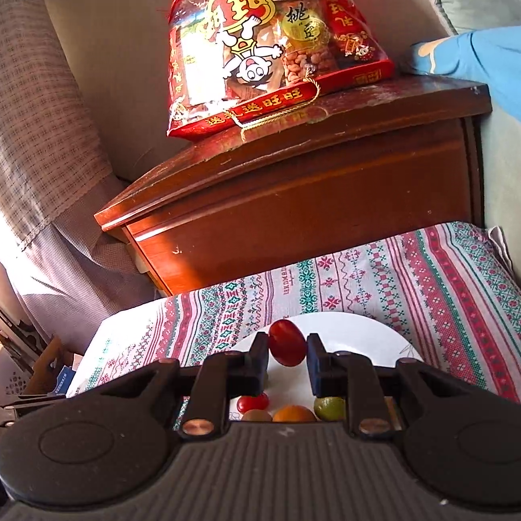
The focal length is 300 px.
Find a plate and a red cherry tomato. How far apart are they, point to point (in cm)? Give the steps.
Plate: pixel (362, 332), depth ≈ 24.6 cm
Red cherry tomato: pixel (287, 342), depth ≈ 13.4 cm
Offset in the image plane ≈ 6.8 cm
Depth offset = 24.6 - 13.4 = 11.2 cm
Total distance = √(offset in the image plane² + depth offset²) = √(6.8² + 11.2²) = 13.1 cm
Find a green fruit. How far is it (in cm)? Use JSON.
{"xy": [328, 406], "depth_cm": 18.9}
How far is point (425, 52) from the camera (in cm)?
31.0
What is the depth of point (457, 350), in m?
0.20
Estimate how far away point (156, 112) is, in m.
0.65
